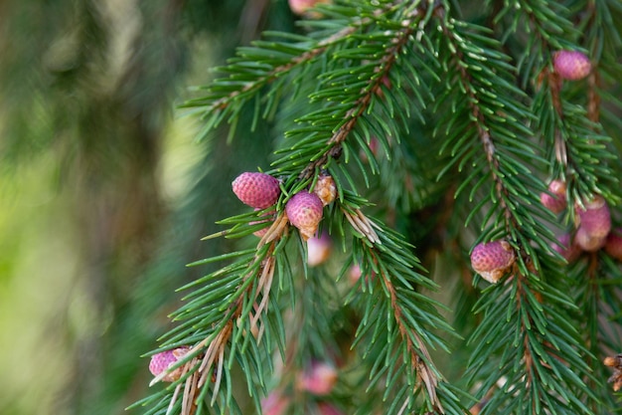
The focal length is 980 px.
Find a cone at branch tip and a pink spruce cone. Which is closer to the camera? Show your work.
Cone at branch tip: at (256, 189), depth ≈ 30.4 cm
Pink spruce cone: at (592, 224), depth ≈ 36.3 cm
Comparison: 30.4 < 36.3
Closer: cone at branch tip
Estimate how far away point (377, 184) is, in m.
0.432
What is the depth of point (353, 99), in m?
0.337
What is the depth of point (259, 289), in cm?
30.1
